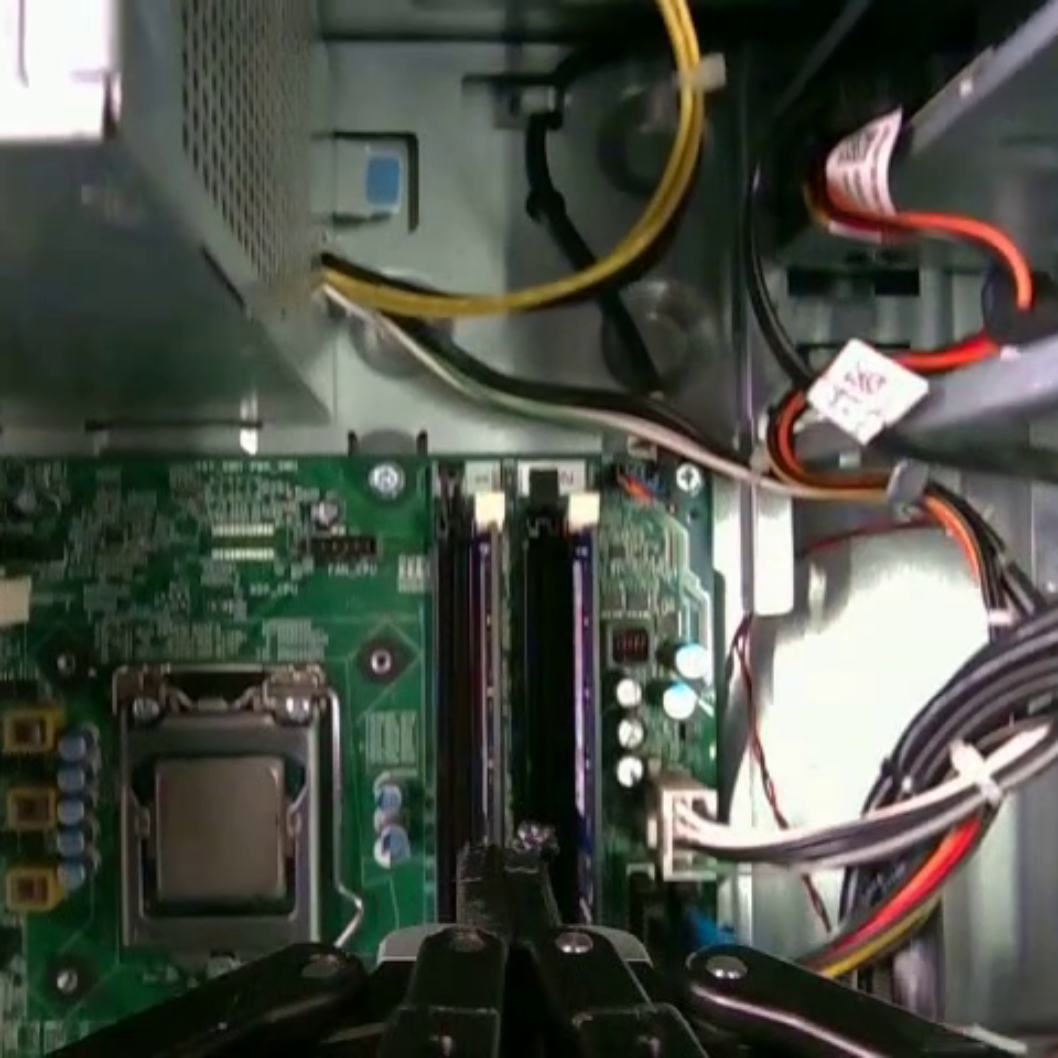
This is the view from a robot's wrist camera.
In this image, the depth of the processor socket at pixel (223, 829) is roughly 20.1 centimeters.
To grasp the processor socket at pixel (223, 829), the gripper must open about 3.0 centimeters.
